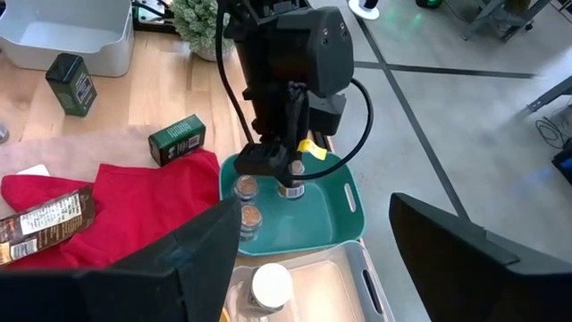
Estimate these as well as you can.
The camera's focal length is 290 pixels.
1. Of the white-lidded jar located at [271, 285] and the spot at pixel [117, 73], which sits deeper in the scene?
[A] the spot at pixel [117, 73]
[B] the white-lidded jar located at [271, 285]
[A]
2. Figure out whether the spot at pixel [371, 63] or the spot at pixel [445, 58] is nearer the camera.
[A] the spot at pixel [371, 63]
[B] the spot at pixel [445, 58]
[A]
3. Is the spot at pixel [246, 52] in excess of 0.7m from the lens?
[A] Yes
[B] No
[B]
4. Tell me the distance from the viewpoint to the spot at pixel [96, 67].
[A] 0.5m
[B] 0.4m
[A]
